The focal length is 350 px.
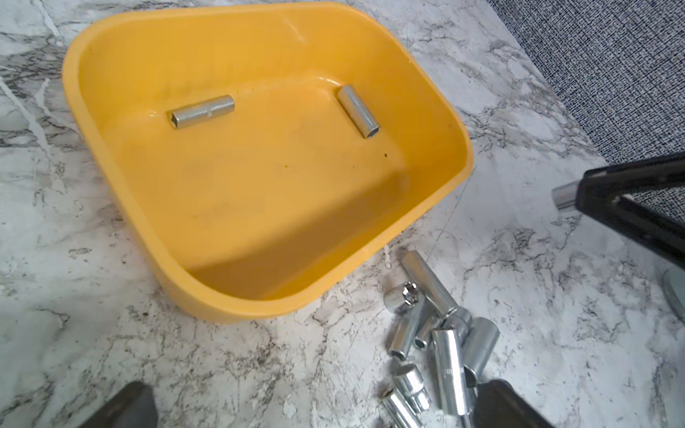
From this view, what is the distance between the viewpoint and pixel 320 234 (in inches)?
9.32

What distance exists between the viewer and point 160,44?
0.584 feet

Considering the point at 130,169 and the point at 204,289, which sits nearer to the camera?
the point at 204,289

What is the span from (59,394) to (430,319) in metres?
0.206

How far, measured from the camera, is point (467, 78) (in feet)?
1.524

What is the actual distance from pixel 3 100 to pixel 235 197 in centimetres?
13.1

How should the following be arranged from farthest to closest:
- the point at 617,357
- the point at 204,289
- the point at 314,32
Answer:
the point at 617,357 → the point at 314,32 → the point at 204,289

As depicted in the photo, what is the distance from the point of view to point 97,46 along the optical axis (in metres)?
0.148

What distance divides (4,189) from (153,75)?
0.091 meters

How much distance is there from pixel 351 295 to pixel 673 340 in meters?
0.399

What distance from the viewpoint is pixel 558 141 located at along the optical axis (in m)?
0.515

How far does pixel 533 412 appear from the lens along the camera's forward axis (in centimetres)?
8.6

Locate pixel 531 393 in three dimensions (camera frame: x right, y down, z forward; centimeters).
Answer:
(13.5, 12.1, 27.7)

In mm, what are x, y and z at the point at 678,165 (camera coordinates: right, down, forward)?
(147, -21, 171)

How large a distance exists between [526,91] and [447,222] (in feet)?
1.129

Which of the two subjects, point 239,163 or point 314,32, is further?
point 314,32

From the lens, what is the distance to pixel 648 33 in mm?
547

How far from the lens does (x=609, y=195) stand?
6.84 inches

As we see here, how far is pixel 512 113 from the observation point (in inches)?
19.02

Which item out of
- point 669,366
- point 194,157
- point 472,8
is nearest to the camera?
point 194,157

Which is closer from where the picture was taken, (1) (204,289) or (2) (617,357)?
(1) (204,289)

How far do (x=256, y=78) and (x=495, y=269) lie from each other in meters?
0.247

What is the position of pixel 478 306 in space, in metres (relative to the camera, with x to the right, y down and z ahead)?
(0.103, 0.066, 0.289)
